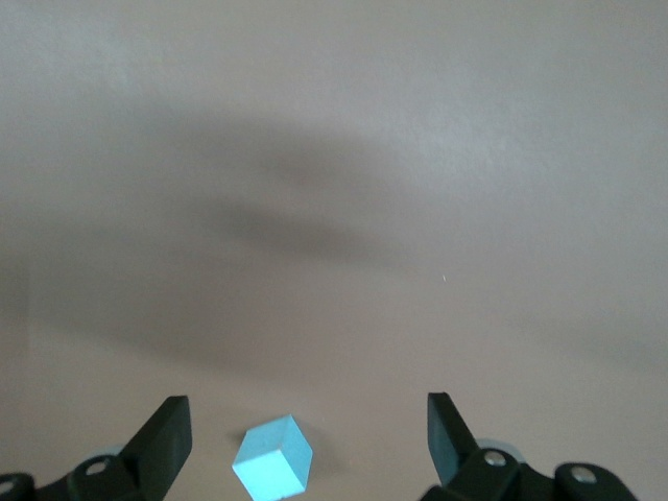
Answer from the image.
Which is the closer of the two, point (565, 227) or point (21, 303)?
Answer: point (565, 227)
What's the as-the-crow-flies distance from point (471, 198) to point (21, 303)? Measure in cm.
Answer: 52.3
Does point (471, 198) fall at a range of less than 70 cm from the camera?
Answer: Yes.
how far away is point (91, 71) from the camera in this shot
Measure in cm.
Answer: 39.6
In three-dimensional space, how far apart are point (565, 227) and point (91, 71)? Measure in cm.
Answer: 49.4
